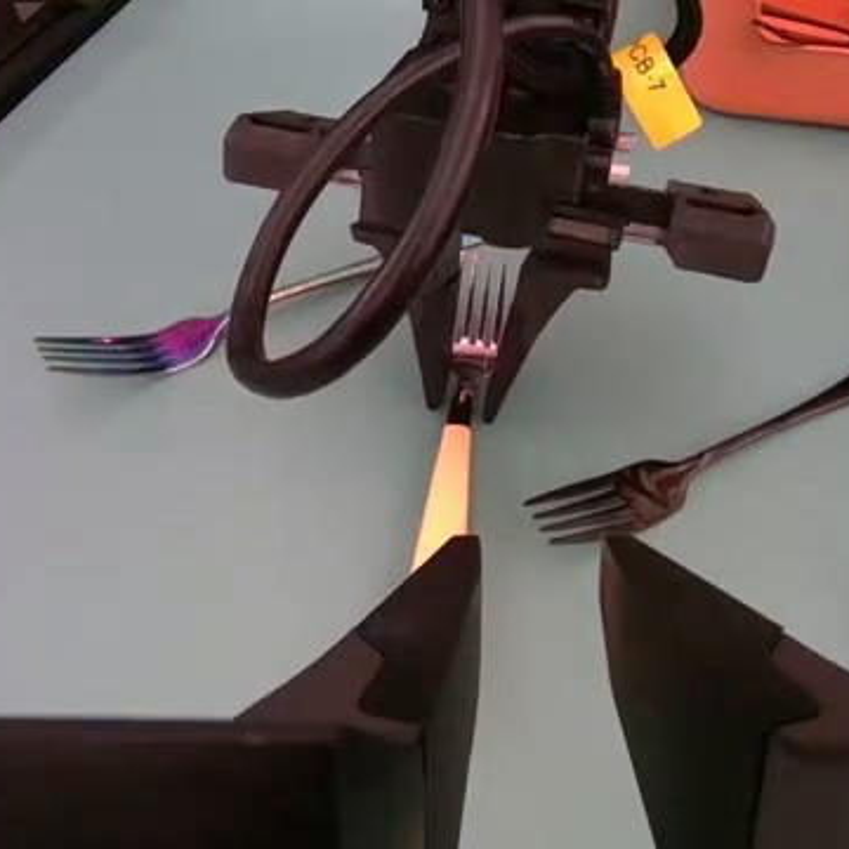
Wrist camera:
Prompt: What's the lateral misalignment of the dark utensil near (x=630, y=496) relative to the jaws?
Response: Right: 50 millimetres

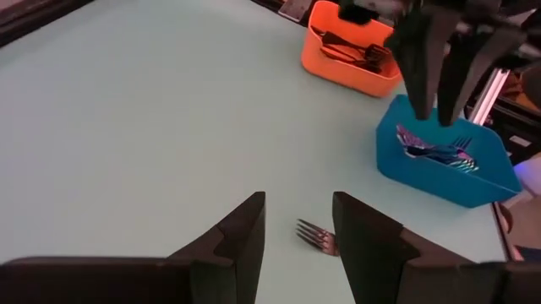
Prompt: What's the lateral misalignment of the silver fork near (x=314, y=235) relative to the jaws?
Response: Right: 38 millimetres

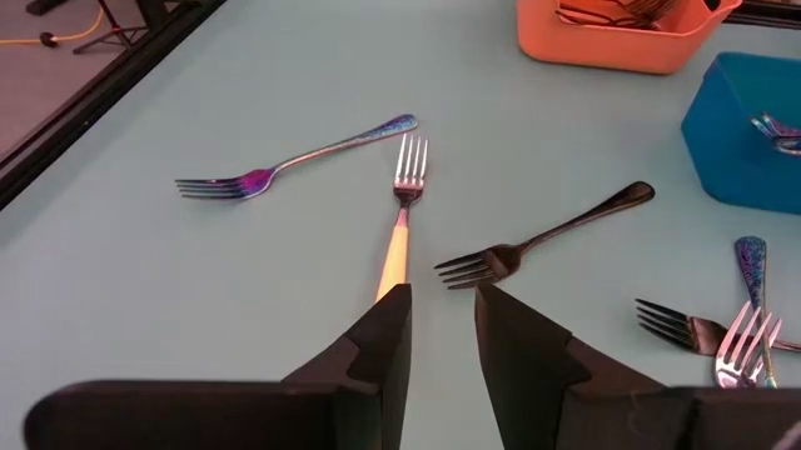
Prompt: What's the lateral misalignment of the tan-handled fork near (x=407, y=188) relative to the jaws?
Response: Left: 8 millimetres

